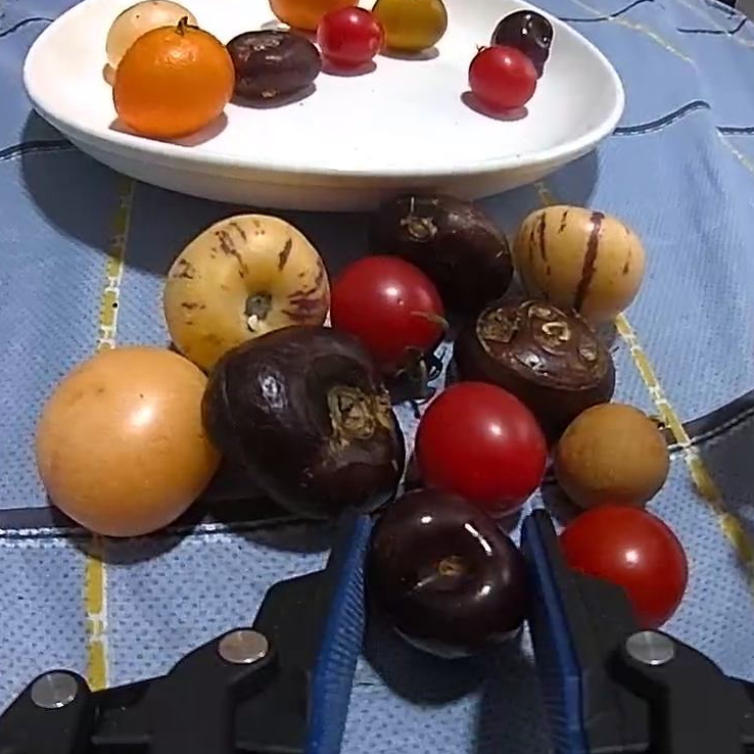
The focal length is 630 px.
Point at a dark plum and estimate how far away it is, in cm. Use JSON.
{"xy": [449, 583], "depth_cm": 10.3}
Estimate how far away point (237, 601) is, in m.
0.123
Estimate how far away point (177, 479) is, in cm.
11.7
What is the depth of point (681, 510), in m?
0.156
